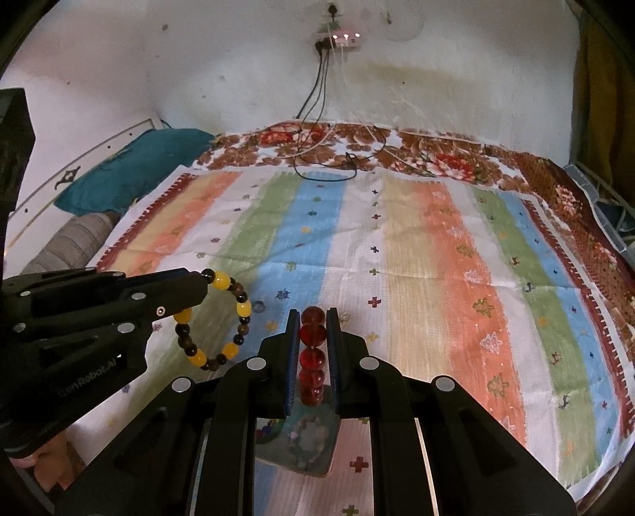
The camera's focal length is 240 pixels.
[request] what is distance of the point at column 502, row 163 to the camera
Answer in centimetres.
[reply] 67.4 cm from the camera.
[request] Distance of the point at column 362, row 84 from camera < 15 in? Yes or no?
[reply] No.
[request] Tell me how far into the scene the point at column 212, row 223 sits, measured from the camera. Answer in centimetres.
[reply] About 53.7 cm.
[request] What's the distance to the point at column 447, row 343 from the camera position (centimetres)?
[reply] Close to 29.3 cm.
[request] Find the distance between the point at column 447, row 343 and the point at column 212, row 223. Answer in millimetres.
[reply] Approximately 533 mm.
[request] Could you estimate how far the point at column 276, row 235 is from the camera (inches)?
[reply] The point at column 276, row 235 sits about 19.2 in away.
